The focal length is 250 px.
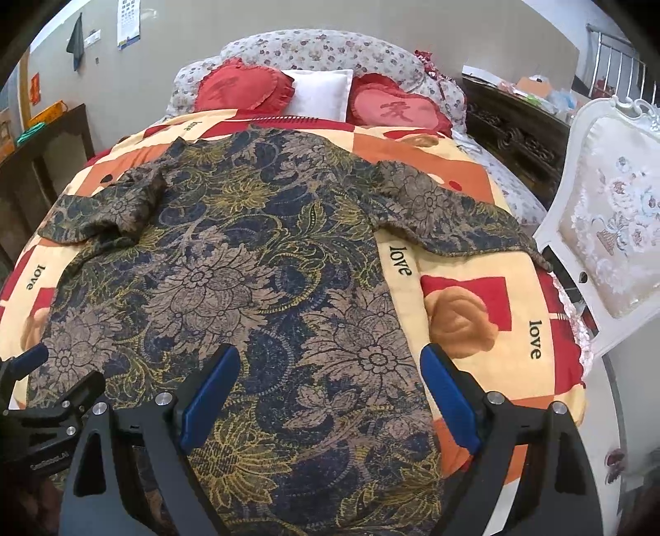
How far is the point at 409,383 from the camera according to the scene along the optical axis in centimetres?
19.4

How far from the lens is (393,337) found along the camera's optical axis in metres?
0.228

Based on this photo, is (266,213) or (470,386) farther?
(266,213)

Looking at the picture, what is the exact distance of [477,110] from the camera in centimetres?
97.2

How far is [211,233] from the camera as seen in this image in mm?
284

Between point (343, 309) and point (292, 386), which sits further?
point (343, 309)

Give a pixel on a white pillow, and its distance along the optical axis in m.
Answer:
[322,96], 0.749 m

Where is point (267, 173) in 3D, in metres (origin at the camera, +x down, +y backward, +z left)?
(-0.155, -0.353, 0.096)

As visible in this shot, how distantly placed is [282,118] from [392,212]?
0.369m

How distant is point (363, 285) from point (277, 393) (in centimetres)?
14.3

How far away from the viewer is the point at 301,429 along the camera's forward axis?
0.159m

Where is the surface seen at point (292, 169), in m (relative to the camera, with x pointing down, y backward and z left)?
(-0.161, -0.355, 0.057)

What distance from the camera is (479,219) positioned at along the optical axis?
1.208ft

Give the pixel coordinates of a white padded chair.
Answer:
(610, 215)

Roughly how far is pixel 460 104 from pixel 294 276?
118.5 centimetres

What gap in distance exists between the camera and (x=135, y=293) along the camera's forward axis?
0.720 feet

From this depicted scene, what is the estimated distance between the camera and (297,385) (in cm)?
18.2

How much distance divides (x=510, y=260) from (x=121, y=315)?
526mm

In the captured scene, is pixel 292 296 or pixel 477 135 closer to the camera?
pixel 292 296
